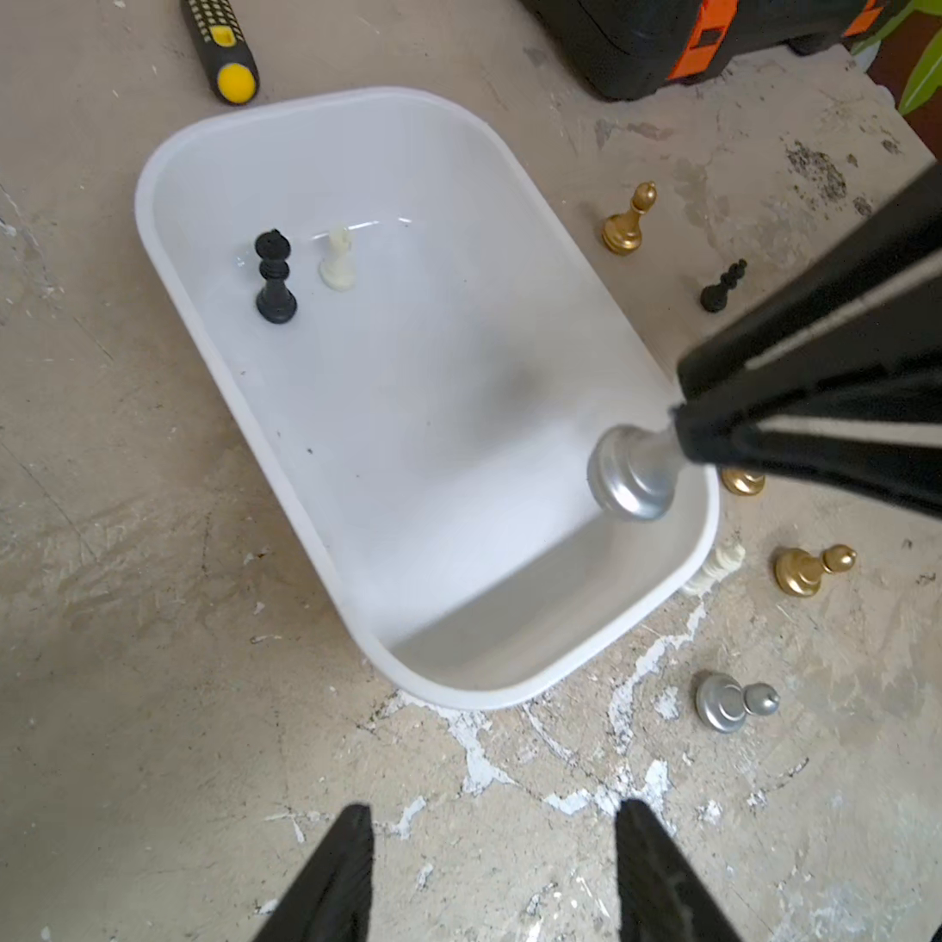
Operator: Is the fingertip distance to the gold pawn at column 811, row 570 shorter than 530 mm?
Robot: yes
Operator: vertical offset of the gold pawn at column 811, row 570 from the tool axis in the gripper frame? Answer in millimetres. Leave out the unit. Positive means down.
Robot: 78
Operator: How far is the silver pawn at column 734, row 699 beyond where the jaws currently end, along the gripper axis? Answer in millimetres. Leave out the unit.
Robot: 140
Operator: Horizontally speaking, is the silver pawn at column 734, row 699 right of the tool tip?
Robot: yes
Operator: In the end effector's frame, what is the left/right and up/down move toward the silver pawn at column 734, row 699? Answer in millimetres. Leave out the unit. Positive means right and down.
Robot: 108, 108
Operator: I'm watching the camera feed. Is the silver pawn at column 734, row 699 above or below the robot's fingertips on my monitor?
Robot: above
